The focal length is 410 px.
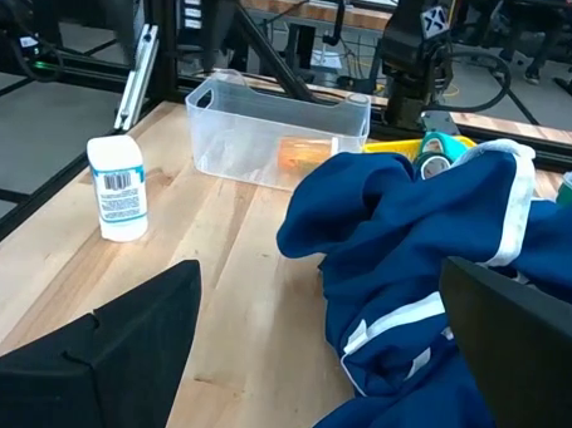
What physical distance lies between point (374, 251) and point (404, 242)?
0.76 inches

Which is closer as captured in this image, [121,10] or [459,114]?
[121,10]

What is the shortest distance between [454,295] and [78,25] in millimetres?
4225

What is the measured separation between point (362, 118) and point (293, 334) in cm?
30.5

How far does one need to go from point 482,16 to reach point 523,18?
34.2cm

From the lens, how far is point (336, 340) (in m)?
0.256

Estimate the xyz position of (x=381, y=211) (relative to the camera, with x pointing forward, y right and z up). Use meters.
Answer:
(0.225, 0.053, 0.001)

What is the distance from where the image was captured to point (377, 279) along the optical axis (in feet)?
0.746

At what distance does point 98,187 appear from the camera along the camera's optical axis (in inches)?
12.76

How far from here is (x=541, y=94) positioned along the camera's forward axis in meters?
3.594

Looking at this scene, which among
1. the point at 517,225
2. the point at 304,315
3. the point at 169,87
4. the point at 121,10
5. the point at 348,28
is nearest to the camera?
the point at 517,225

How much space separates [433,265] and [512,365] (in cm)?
13.6

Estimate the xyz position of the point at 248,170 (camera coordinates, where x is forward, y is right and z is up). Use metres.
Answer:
(0.458, -0.042, 0.049)

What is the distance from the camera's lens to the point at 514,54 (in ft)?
12.008

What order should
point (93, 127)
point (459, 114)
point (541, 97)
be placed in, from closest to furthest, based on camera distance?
1. point (459, 114)
2. point (93, 127)
3. point (541, 97)

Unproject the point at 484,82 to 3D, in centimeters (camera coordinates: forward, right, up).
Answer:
(357.6, 177.1, 117.7)

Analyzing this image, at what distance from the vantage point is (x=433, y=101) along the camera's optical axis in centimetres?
57.8

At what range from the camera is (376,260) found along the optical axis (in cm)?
23.1

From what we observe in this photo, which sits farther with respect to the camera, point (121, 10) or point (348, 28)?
point (348, 28)

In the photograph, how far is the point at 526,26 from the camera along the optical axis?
3.532 meters

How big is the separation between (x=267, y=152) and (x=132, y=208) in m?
0.159

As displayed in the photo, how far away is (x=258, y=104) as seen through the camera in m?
0.540

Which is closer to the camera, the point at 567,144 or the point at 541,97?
the point at 567,144
